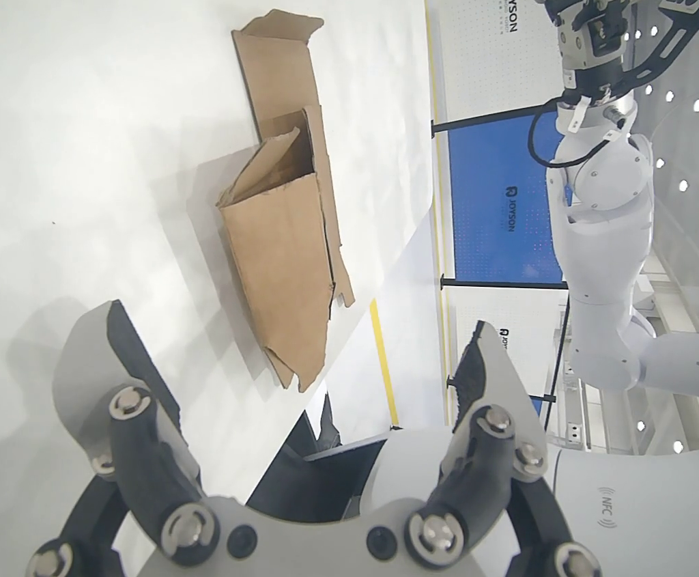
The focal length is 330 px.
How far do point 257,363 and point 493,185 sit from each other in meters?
3.208

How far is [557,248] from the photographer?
0.487 meters

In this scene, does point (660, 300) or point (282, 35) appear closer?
point (282, 35)

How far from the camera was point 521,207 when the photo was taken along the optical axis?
9.830ft

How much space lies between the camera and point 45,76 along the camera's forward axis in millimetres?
99

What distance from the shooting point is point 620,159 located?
0.388 m

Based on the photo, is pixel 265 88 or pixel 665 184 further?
pixel 665 184

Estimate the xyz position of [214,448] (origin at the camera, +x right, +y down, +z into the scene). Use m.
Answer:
(-0.081, 0.096, 0.181)

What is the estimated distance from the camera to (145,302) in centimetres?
13.8

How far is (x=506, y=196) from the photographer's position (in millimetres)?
2991

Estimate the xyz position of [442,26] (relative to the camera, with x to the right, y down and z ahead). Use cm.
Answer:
(69.8, -195.6, 255.2)

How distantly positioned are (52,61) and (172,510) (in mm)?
148

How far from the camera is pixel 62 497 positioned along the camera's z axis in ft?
0.350

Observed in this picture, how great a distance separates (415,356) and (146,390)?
9.617 feet

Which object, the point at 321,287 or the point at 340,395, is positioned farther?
the point at 340,395

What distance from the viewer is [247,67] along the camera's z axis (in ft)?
0.618

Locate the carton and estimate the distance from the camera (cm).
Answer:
(280, 233), 18.5 cm

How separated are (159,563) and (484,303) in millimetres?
3803
